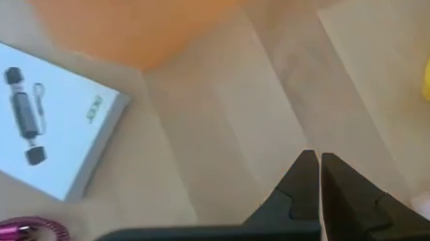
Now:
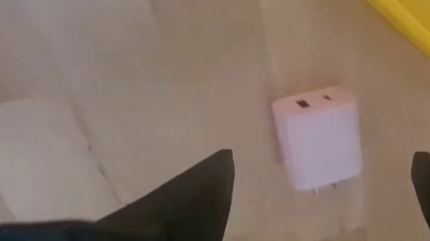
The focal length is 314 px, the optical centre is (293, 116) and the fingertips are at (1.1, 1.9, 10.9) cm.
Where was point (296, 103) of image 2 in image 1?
[429, 194]
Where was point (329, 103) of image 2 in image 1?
out of view
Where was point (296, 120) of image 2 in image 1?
out of view
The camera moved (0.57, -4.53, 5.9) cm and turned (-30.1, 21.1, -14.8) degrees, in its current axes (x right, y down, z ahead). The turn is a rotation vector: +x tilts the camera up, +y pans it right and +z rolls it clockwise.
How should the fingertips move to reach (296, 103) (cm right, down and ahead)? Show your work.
Match in image 1: (429, 194)
Lens distortion: small
Without the rotation = (429, 194) rotated by (30.1, -21.1, 14.8) degrees = (303, 41)
Parallax in y = 41 − 103 = -62 px
Pixels from centre = 41 − 116 = -75 px
Depth = (focal length × move down − pixels from centre × move ahead) / parallax = (314 × (-4.53) − (-75) × 5.9) / (-62) = (-1422.42 − (-442.5)) / (-62) = -979.92 / (-62) = 15.8 cm
Right of the camera = (x − centre x) × depth / focal length = (296 − 293) × 15.8 / 314 = 0.2 cm
Down from the camera = (y − centre y) × depth / focal length = (103 − 116) × 15.8 / 314 = -0.7 cm
From the fingertips = (right, down, depth) − fingertips = (0.2, -0.7, 15.8) − (1.1, 1.9, 10.9) = (-0.9, -2.6, 4.9) cm
Would closing now pinch that exact spot? no
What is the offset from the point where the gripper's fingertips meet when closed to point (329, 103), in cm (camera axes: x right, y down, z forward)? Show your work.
Match in image 1: out of view, so can't triangulate
Estimated depth ≈ 16.0 cm
Right of the camera = (x − centre x) × depth / focal length = (329 − 293) × 16.0 / 314 = 1.8 cm
Down from the camera = (y − centre y) × depth / focal length = (103 − 116) × 16.0 / 314 = -0.7 cm
From the fingertips = (right, down, depth) − fingertips = (1.8, -0.7, 16.0) − (1.1, 1.9, 10.9) = (0.7, -2.6, 5.1) cm
Would closing now pinch that exact spot? no
